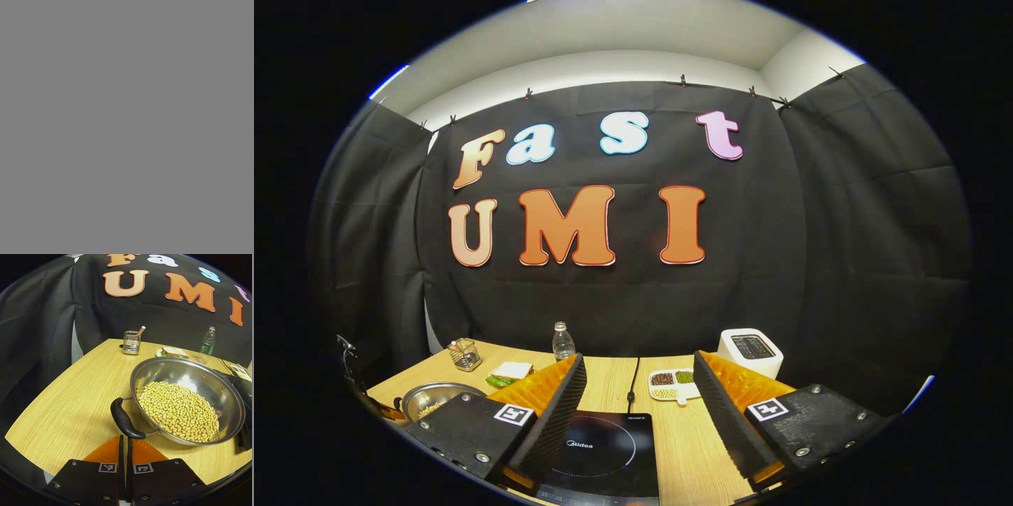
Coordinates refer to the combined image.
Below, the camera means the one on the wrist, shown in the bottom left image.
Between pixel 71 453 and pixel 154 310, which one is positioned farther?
pixel 154 310

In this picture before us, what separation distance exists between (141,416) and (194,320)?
0.774 metres

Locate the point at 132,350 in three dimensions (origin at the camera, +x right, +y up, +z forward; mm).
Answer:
(28, 143, 468)

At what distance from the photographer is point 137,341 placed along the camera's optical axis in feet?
1.482

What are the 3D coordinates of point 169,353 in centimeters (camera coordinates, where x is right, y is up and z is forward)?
(18.4, 12.5, 43.6)

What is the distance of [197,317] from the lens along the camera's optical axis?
52.7 cm

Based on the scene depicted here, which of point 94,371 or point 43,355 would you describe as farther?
point 43,355

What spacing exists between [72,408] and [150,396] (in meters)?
0.177

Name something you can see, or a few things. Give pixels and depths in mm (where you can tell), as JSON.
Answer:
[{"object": "pot", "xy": [186, 404], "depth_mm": 229}, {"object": "handle", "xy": [123, 422]}]

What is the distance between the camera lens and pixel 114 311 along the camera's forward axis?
25.10 inches

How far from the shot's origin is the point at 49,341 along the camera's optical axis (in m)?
0.514

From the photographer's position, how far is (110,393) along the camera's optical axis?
0.889 feet

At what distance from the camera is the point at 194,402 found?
23.7 cm

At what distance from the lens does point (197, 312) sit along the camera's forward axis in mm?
504

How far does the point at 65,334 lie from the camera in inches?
23.78

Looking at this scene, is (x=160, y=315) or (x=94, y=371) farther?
(x=160, y=315)

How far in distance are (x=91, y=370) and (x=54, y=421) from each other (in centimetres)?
22.5

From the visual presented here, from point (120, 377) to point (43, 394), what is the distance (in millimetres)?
227
